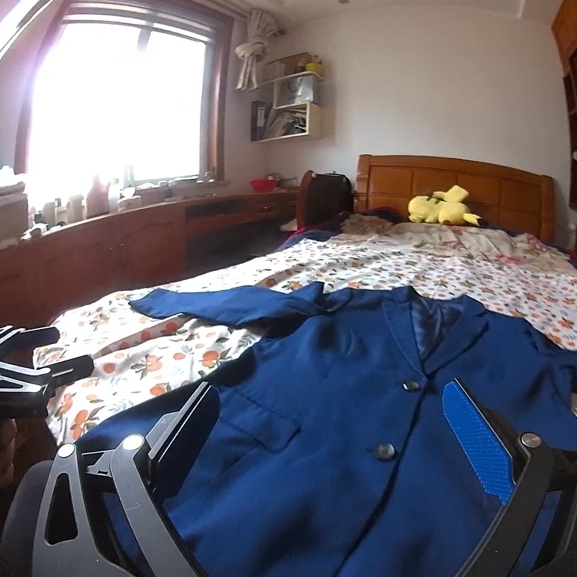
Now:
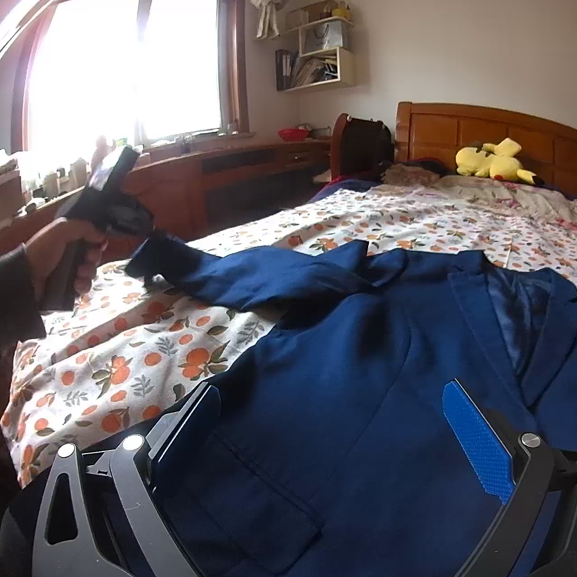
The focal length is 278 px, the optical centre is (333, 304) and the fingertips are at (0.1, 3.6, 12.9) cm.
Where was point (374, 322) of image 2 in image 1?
[327, 332]
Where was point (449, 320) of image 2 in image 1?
[378, 330]
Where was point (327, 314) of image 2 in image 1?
[297, 328]
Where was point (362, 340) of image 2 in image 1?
[319, 342]
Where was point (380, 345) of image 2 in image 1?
[330, 344]
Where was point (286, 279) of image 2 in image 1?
[268, 307]
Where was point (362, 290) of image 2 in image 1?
[320, 313]
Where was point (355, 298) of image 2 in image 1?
[315, 318]
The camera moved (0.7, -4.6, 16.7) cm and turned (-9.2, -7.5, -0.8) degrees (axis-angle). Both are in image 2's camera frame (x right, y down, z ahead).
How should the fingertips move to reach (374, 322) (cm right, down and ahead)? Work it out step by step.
Match in image 1: (327, 332)
Lens distortion: small
Corrected for the turn = (327, 332) rotated by (9.2, 7.5, 0.8) degrees = (363, 287)
Shift in y = 287 − 322 = -35 px
Pixels from centre = 287 − 304 = -17 px
Depth = (focal length × move down − pixels from centre × move ahead) ÷ shift = (278 × (-4.6) − (-17) × 16.7) ÷ (-35) = (-1278.8 − (-283.9)) ÷ (-35) = -994.9 ÷ (-35) = 28.4 cm
Right of the camera = (x − centre x) × depth ÷ focal length = (374 − 333) × 28.4 ÷ 278 = 4.2 cm
Down from the camera = (y − centre y) × depth ÷ focal length = (322 − 304) × 28.4 ÷ 278 = 1.8 cm
Offset = (right, down, depth) − fingertips = (4.2, 1.8, 28.4) − (0.1, 3.6, 12.9) = (4.1, -1.8, 15.5) cm
If I closed now, would that point be between the fingertips? no
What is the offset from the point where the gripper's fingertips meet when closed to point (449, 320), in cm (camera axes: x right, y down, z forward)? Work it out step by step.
Match in image 1: (378, 330)
Lens distortion: too large to triangulate
Depth by eye ≈ 30.3 cm
Right of the camera ≈ 13.5 cm
Down from the camera ≈ 1.9 cm
Offset = (right, down, depth) − fingertips = (13.5, 1.9, 30.3) − (0.1, 3.6, 12.9) = (13.4, -1.7, 17.4) cm
If I closed now, would that point be between the fingertips? no
